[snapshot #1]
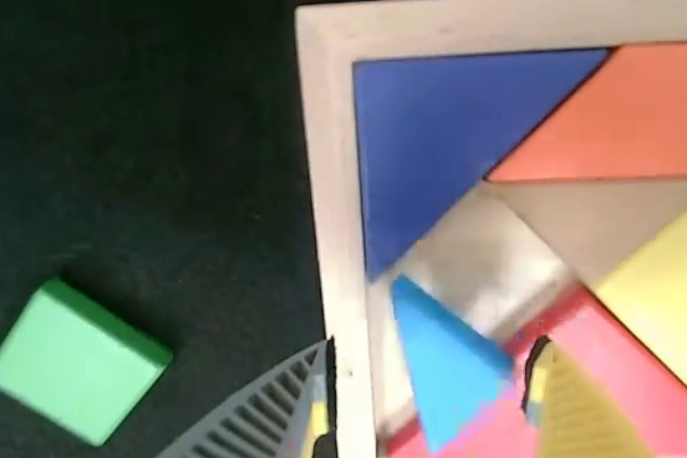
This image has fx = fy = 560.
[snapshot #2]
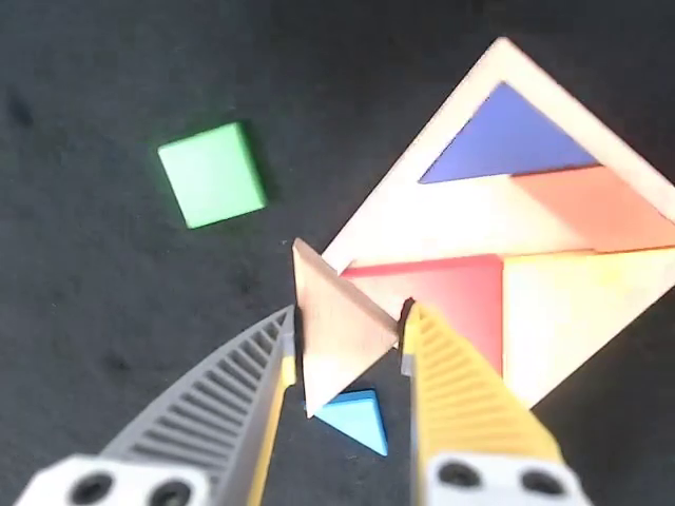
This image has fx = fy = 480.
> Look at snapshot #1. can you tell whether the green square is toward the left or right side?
left
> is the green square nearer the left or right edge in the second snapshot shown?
left
